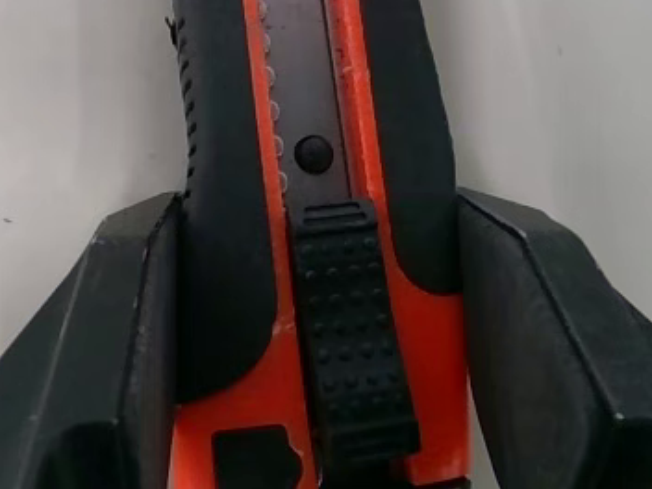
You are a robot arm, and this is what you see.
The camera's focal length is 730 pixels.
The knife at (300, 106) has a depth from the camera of nine centimetres.
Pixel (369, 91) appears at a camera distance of nine centimetres.
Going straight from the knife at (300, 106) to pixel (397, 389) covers four centimetres.
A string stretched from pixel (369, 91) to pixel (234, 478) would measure five centimetres.
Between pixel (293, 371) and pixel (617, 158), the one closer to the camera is pixel (293, 371).
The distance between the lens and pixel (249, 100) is nine centimetres.
